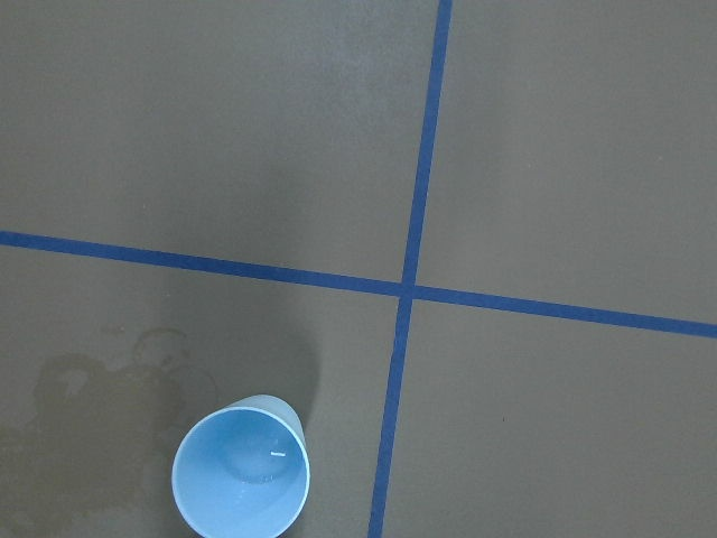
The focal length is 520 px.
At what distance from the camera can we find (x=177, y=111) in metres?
0.374

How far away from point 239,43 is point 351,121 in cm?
10.0

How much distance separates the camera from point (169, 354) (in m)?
0.369

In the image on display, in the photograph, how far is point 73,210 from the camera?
0.369 meters

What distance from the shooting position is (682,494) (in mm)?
383

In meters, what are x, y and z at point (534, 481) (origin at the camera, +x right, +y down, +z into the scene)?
(0.129, 0.157, 0.378)

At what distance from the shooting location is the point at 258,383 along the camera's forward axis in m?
0.372

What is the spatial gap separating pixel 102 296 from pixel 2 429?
0.116 meters

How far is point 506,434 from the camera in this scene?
37.8 cm

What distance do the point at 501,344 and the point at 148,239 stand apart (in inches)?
10.51

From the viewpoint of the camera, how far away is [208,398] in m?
0.370

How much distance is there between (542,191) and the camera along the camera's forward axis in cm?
38.4

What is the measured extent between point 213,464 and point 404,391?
140 millimetres

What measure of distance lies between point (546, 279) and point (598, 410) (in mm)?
104

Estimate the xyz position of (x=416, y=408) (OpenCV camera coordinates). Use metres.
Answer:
(0.042, 0.103, 0.376)

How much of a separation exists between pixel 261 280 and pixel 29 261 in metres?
0.165

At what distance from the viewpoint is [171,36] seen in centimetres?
37.6

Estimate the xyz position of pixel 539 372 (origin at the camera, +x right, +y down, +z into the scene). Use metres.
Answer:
(0.133, 0.078, 0.380)
